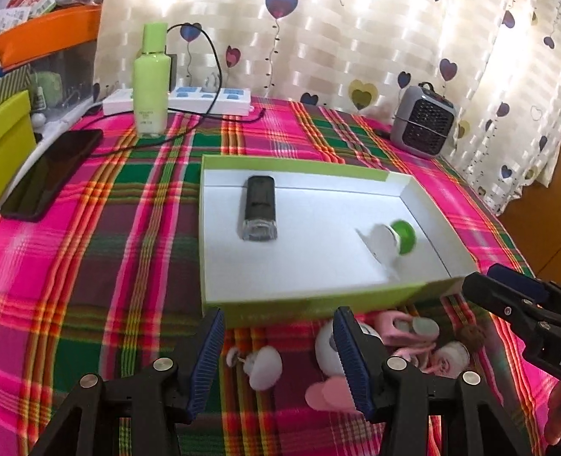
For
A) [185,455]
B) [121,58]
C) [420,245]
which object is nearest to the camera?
[185,455]

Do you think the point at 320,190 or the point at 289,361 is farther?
the point at 320,190

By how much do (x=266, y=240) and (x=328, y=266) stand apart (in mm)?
55

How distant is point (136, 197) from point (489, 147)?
3.423 ft

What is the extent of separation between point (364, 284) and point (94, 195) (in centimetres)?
26.2

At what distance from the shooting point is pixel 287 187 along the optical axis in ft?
0.88

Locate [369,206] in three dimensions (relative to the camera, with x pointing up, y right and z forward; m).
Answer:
(0.024, 0.098, 0.279)

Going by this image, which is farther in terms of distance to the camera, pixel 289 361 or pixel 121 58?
pixel 121 58

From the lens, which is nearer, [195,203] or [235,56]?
[195,203]

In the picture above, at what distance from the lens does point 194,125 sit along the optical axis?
342 mm

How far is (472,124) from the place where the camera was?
58.1 cm

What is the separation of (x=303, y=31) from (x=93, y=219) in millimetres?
494

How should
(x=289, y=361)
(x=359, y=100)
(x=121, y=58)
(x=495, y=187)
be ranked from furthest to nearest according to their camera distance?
(x=495, y=187), (x=359, y=100), (x=121, y=58), (x=289, y=361)

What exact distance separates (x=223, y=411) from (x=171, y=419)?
7.9cm

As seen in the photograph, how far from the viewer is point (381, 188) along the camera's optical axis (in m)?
0.30

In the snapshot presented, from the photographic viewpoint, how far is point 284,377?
139mm

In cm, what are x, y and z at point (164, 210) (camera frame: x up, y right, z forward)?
(1.6, -10.1, 21.4)

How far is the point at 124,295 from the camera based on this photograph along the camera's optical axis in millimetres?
153

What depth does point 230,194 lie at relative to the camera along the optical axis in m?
0.24

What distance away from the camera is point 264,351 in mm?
129

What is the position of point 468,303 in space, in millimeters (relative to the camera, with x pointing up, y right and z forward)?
(-73, 193, 210)

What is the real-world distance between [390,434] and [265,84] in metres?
0.59

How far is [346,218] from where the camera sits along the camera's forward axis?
25.4cm
